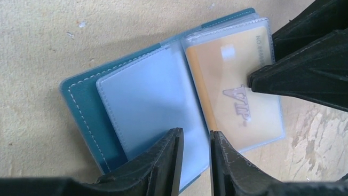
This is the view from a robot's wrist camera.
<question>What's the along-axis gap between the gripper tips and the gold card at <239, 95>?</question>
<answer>The gold card at <239, 95> is 1.0 inches ahead.</answer>
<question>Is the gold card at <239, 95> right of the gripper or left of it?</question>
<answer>Confirmed: right.</answer>
